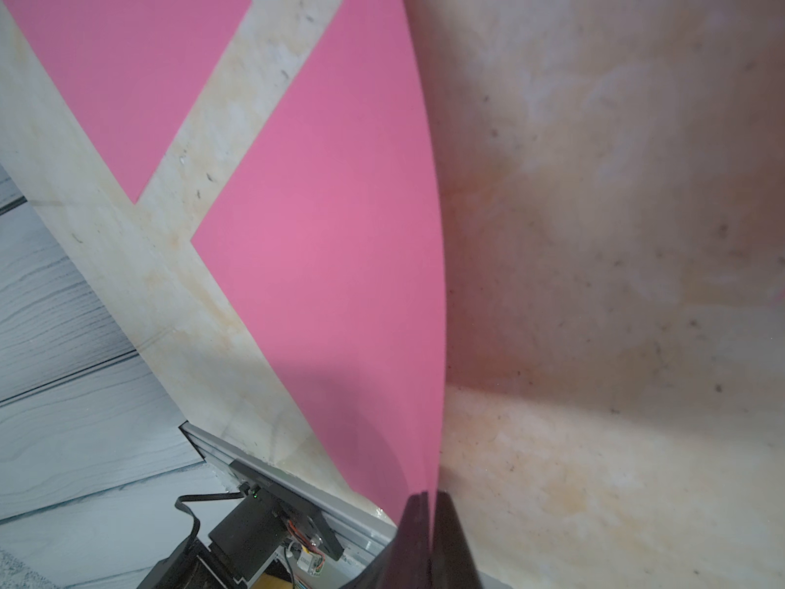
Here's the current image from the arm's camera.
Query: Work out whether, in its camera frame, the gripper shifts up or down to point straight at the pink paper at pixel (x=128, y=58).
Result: Up.
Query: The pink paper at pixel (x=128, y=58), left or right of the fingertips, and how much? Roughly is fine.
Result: 12 centimeters left.
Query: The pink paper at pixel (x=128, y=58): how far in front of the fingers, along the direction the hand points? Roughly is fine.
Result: About 10 centimeters.
